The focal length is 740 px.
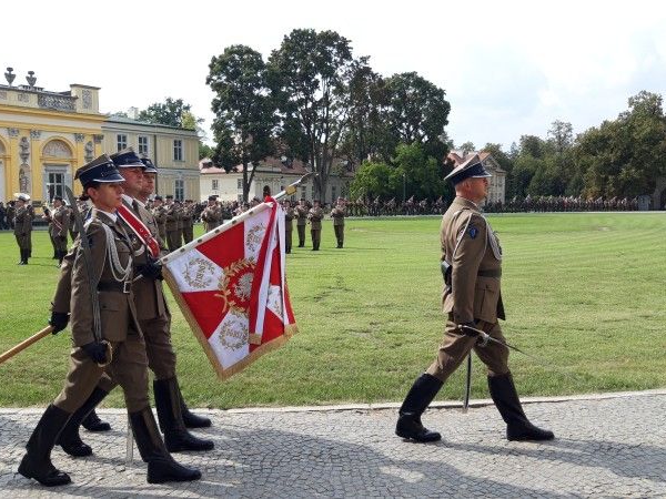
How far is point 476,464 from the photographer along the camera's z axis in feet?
17.2

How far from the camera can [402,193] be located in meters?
73.4

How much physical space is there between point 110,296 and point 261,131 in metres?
59.3

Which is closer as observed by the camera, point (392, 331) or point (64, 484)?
point (64, 484)

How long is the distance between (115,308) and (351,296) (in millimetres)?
8607

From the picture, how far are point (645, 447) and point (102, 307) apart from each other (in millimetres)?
4056

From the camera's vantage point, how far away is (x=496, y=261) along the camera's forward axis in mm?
5764

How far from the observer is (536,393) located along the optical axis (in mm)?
7062

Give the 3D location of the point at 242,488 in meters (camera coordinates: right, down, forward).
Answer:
(-0.59, 1.55, 4.83)

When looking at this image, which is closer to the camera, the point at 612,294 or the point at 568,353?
the point at 568,353

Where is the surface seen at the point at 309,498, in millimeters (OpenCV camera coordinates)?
(-148, 1541, 4597)

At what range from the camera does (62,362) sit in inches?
324

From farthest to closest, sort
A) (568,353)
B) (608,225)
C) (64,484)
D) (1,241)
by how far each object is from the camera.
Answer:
(608,225) > (1,241) > (568,353) > (64,484)

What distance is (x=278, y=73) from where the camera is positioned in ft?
213

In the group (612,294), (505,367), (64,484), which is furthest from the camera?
(612,294)

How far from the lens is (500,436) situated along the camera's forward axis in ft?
19.3

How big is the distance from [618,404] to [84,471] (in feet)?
14.9

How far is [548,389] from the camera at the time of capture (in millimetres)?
7140

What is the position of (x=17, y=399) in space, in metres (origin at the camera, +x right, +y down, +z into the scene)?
(-2.94, 1.40, 6.91)

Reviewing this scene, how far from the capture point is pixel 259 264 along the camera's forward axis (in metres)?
5.93

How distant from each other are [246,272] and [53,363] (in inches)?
136

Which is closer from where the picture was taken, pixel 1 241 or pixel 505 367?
pixel 505 367

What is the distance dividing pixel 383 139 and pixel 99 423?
237 ft
